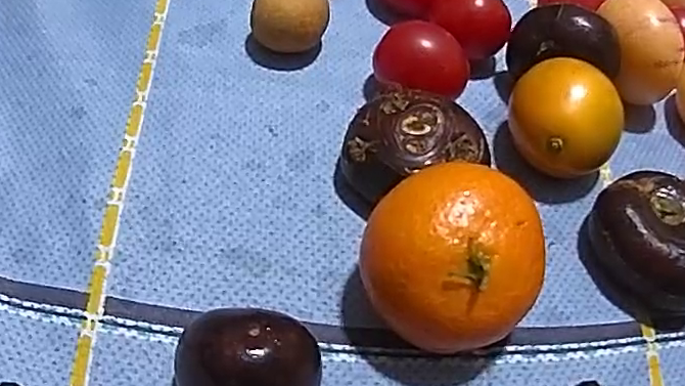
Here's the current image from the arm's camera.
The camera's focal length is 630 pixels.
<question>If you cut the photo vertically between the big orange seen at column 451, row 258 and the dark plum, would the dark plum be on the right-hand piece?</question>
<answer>no</answer>
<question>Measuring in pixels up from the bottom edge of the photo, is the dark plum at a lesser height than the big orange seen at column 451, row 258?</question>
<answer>yes</answer>
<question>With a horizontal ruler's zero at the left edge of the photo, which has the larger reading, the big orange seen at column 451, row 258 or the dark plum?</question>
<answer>the big orange</answer>
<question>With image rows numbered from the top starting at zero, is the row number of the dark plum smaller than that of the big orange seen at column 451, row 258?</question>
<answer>no</answer>
